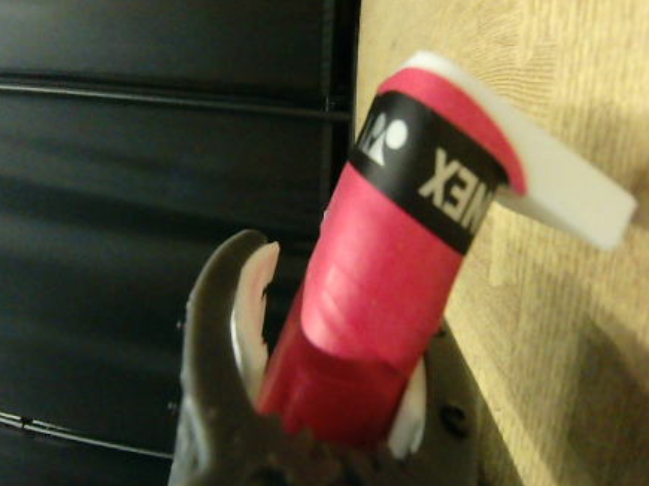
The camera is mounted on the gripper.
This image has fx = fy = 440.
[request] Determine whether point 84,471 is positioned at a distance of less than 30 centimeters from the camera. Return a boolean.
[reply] false
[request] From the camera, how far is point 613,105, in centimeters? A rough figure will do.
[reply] 8
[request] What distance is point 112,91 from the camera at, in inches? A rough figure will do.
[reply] 20
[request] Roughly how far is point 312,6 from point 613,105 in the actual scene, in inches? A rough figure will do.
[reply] 20
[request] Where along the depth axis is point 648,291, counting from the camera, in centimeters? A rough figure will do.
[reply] 7
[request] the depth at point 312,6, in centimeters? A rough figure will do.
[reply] 49
